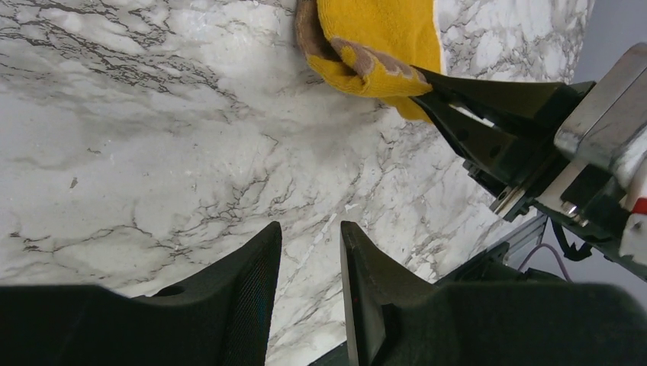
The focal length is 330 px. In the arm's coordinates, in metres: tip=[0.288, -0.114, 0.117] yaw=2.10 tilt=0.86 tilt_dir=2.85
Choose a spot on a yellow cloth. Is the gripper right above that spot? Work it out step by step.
Yellow cloth: at (340, 27)
Going straight down, the gripper lands at: (213, 175)
Offset right in the picture ≈ 0.092 m
Offset up in the picture ≈ 0.097 m
Picture right, in the arm's axes = (cos(yaw), sin(yaw)) = (cos(2.10), sin(2.10)) = (-0.505, 0.863)
Picture up, in the arm's axes = (-sin(yaw), cos(yaw)) = (-0.863, -0.505)
Move = offset right · picture right + offset up · picture up = 0.092 · (-0.505, 0.863) + 0.097 · (-0.863, -0.505) = (-0.130, 0.030) m
New position = tip + move = (0.288, -0.114) + (-0.130, 0.030) = (0.158, -0.084) m
Length of the move = √((-0.130)² + 0.030²) = 0.133 m
Lined up (within 0.02 m)? 0.133 ≥ 0.02, so no
